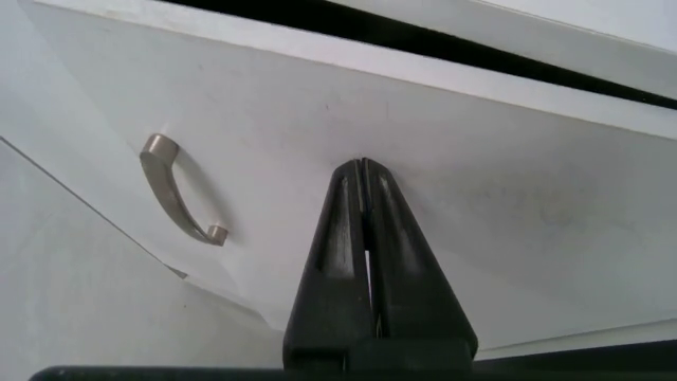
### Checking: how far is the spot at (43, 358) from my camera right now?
The depth is 0.789m.

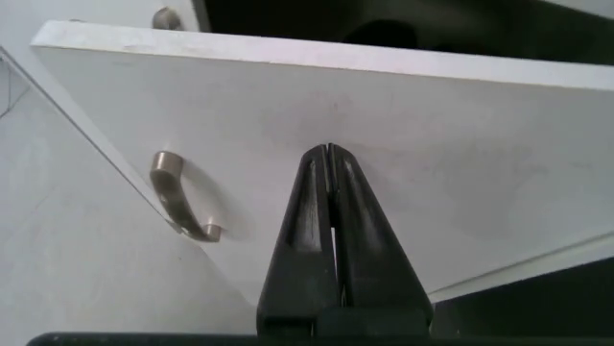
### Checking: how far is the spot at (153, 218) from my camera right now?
The depth is 0.918m.

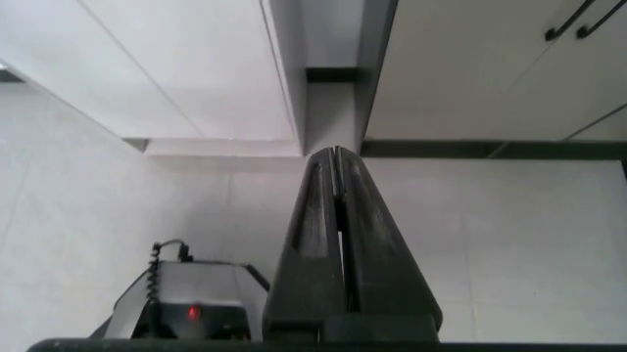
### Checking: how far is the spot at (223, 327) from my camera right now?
The depth is 0.873m.

